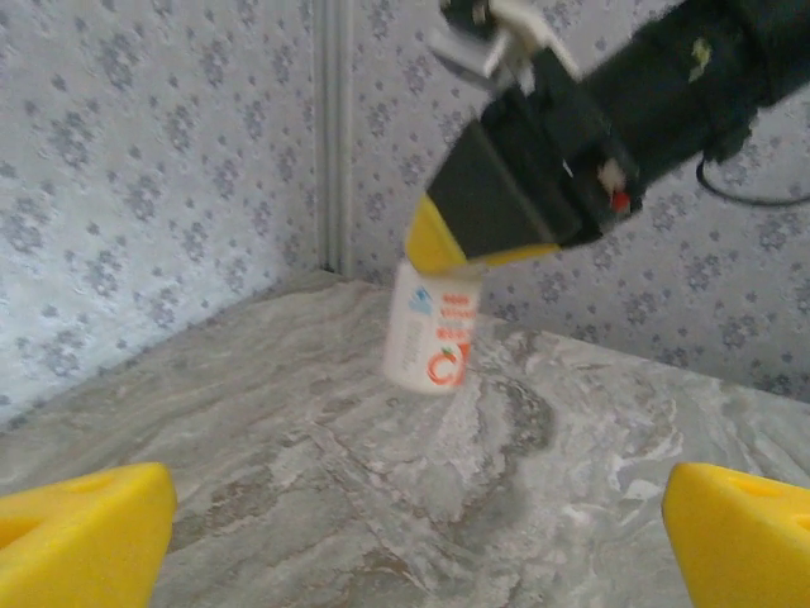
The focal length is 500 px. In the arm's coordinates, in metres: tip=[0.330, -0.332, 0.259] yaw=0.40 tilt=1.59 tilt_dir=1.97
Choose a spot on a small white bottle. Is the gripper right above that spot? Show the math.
Small white bottle: pixel (433, 336)
Where the gripper would land: below the picture
Offset right in the picture ≈ 0.010 m
Offset up in the picture ≈ 0.144 m
Picture right, in the arm's axes = (cos(yaw), sin(yaw)) = (cos(0.40), sin(0.40)) = (0.921, 0.389)
Picture up, in the arm's axes = (-sin(yaw), cos(yaw)) = (-0.389, 0.921)
Move = offset right · picture right + offset up · picture up = 0.010 · (0.921, 0.389) + 0.144 · (-0.389, 0.921) = (-0.047, 0.137) m
New position = tip + move = (0.330, -0.332) + (-0.047, 0.137) = (0.283, -0.195) m
Length of the move = √((-0.047)² + 0.137²) = 0.145 m
Lined up (within 0.02 m)? 0.145 ≥ 0.02, so no
